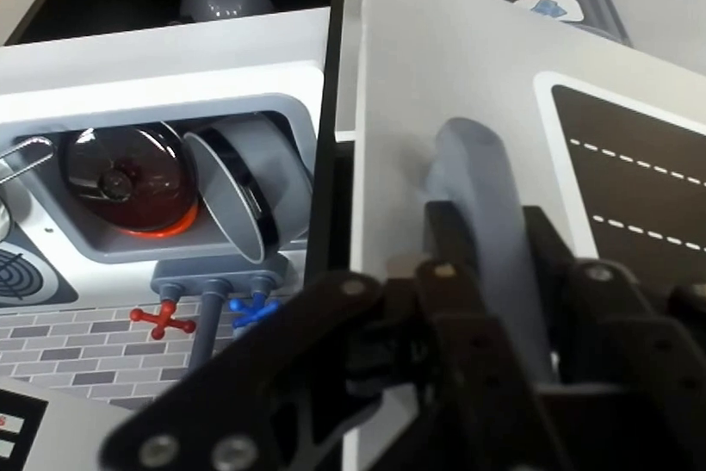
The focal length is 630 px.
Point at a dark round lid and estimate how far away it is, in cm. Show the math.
Position in the image: (127, 170)
Edges: (67, 185), (194, 174)
Apparent size = √((194 - 67)² + (185 - 174)²) = 127 px
Real size ≈ 11.0 cm
Distance from the camera = focal length × real size / apparent size = 630 × 11.0 / 127 = 54.6 cm
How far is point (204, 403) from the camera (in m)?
0.090
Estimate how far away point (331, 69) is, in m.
0.443
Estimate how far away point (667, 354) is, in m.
0.095
